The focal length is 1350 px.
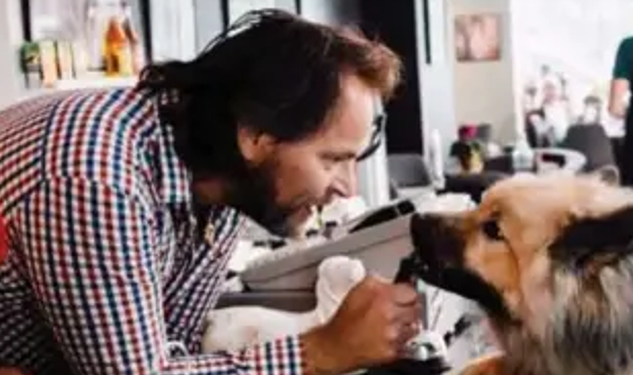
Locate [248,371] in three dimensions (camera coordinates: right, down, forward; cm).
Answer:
(-8, 22, 160)

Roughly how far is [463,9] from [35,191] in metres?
14.9

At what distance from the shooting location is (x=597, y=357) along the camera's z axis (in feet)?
5.33

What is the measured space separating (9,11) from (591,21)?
13024mm

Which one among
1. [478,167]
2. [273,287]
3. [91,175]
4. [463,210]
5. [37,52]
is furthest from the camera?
[478,167]

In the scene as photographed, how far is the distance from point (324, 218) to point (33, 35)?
108 cm

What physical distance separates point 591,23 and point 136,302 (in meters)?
15.5

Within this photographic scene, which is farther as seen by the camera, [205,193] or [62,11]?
[62,11]

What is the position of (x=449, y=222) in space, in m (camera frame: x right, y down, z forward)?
(0.18, 0.05, 1.79)

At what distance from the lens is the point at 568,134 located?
11.6 m

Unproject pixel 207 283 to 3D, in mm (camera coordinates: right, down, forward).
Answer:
(-149, 133, 1874)

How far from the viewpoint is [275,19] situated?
175 centimetres

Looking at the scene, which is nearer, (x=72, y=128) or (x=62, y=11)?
(x=72, y=128)

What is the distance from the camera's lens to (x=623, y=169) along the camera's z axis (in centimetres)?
767

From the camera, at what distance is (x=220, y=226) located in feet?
5.98

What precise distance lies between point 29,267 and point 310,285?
3.40 ft

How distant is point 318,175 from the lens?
1.72m

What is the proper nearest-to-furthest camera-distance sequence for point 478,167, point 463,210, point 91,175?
1. point 91,175
2. point 463,210
3. point 478,167

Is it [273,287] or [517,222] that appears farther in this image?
[273,287]

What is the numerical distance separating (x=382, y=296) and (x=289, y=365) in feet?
0.48

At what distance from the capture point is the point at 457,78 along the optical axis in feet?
53.1

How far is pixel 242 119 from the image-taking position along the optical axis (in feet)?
5.56

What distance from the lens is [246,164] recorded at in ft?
5.62
